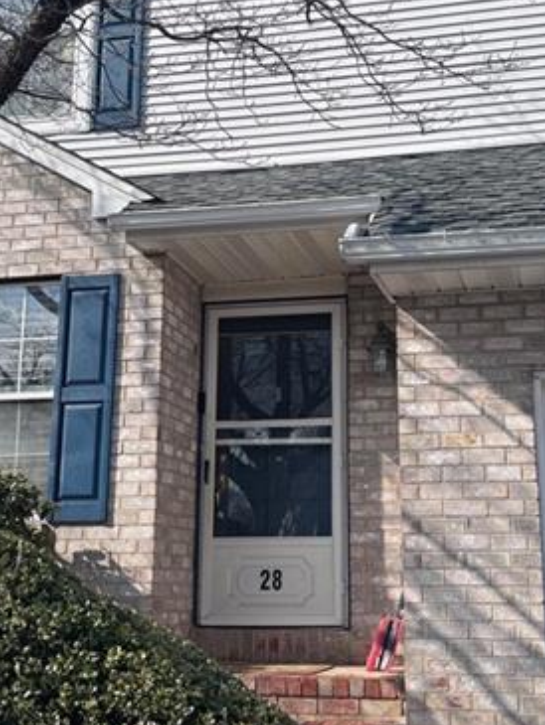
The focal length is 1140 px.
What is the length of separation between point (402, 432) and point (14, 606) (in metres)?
3.77

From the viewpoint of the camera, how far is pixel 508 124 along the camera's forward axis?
323 inches

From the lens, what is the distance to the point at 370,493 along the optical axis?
24.4 ft

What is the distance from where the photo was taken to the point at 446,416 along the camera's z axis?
6.38 meters

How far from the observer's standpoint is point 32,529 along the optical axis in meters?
6.24

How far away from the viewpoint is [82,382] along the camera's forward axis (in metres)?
7.21

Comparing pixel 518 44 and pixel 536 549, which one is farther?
pixel 518 44

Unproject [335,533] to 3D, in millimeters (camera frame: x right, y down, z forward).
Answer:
(409, 1107, 7556)

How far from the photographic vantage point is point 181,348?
759 centimetres

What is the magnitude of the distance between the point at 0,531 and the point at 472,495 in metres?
3.40

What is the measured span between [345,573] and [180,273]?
223 cm

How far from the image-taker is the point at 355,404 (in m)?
7.55

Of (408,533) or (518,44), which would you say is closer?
(408,533)

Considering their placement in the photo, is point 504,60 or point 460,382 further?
point 504,60

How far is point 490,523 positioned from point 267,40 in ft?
13.3

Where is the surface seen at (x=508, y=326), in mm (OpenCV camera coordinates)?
(1319, -204, 6384)

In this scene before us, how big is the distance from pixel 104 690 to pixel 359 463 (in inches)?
188

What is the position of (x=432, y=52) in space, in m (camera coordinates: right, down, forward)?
(1.19, -2.31, 8.34)

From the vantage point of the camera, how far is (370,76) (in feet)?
26.3

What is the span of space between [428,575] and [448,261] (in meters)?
1.69

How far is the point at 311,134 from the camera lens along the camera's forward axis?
27.8ft
